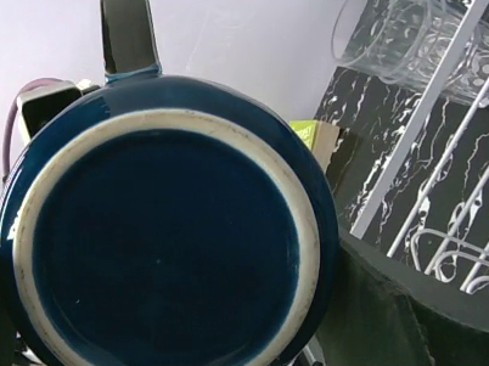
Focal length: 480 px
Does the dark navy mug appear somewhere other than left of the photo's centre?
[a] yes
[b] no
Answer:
[b] no
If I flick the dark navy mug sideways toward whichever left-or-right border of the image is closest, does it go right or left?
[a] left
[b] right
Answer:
[a] left
